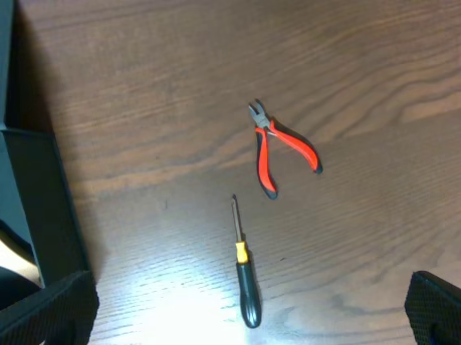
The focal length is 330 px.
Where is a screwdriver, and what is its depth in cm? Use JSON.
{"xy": [250, 299], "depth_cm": 36.9}
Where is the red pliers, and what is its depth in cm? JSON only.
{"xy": [268, 126], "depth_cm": 36.5}
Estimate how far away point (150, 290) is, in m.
0.378
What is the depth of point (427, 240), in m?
0.390
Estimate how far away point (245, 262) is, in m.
0.370
